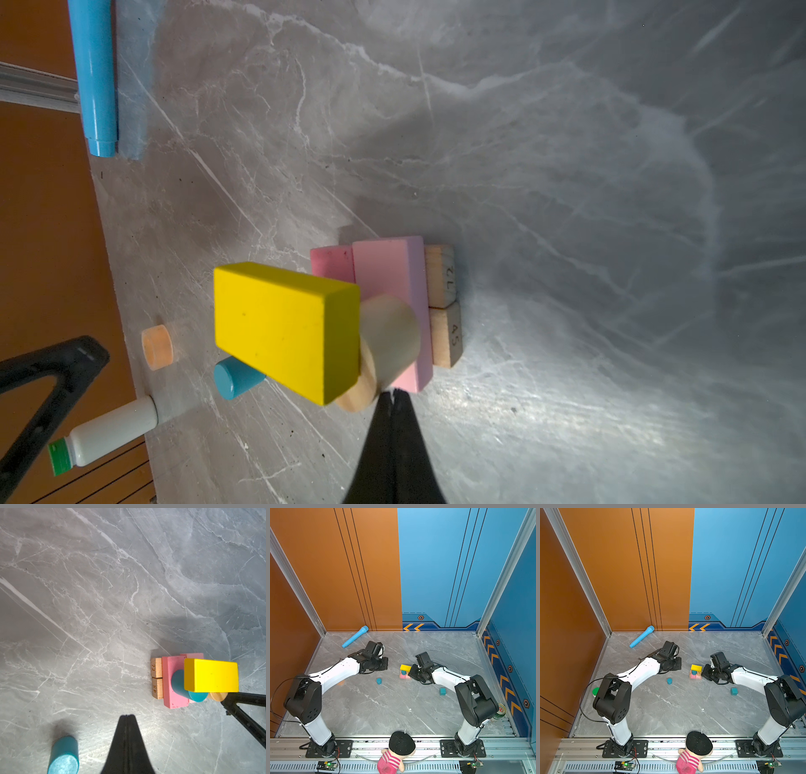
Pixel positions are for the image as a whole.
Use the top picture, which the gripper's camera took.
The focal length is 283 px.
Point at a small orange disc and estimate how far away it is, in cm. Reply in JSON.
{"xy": [156, 348], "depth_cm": 36.1}
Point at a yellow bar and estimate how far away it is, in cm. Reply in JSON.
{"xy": [279, 326], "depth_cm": 8.5}
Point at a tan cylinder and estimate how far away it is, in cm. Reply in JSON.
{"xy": [388, 340], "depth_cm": 9.6}
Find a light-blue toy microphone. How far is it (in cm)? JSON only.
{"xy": [93, 79], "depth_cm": 34.9}
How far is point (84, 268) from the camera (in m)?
0.49
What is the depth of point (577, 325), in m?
0.11
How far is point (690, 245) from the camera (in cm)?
8.7
